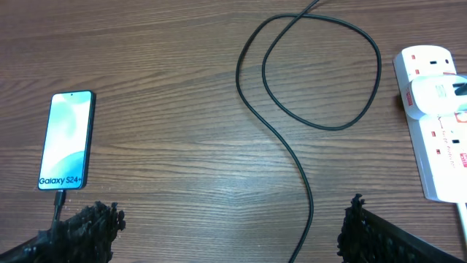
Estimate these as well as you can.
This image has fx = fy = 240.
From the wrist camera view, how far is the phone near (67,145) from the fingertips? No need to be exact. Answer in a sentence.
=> The phone near (67,145) lies roughly 0.38 metres from the fingertips.
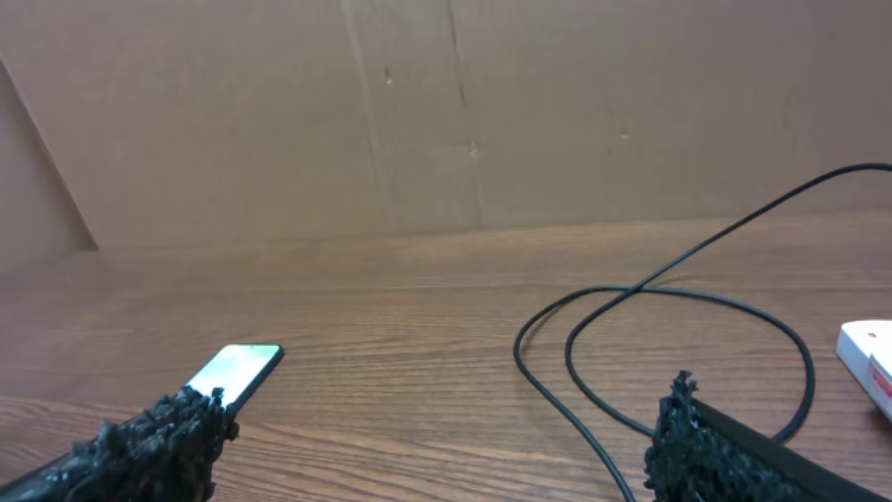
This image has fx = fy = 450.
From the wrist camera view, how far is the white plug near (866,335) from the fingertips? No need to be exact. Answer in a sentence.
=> The white plug near (866,335) lies roughly 0.36 metres from the fingertips.
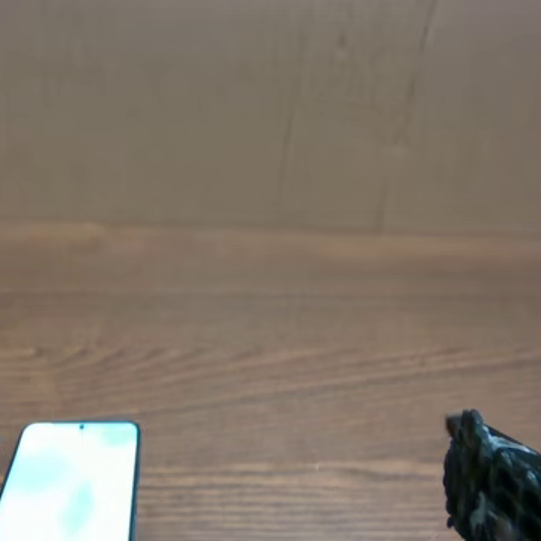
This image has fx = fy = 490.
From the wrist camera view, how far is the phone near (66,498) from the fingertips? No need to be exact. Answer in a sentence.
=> The phone near (66,498) lies roughly 0.22 metres from the fingertips.
